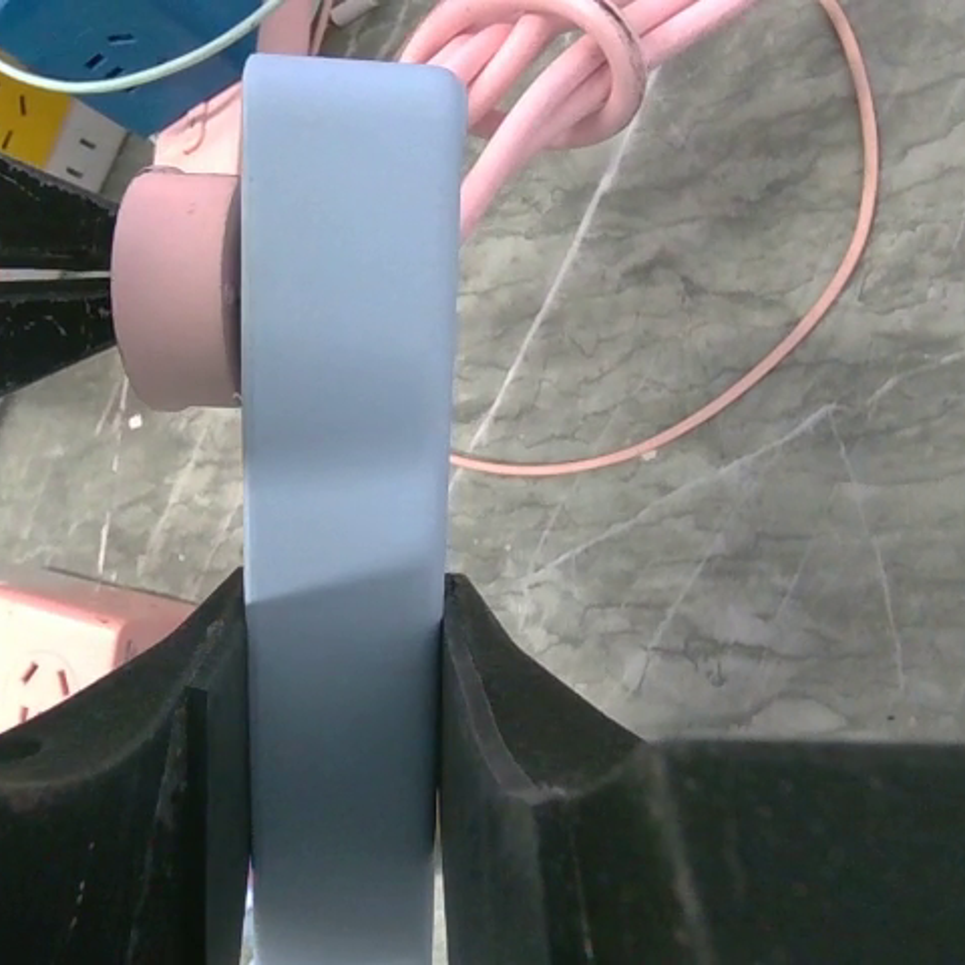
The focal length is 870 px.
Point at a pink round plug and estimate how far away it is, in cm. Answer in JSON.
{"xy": [179, 232], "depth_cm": 11.3}
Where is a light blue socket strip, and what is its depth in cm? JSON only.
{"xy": [350, 121], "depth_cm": 10.2}
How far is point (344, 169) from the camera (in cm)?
10.3
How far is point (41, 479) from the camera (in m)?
0.371
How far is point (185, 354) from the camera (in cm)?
11.7
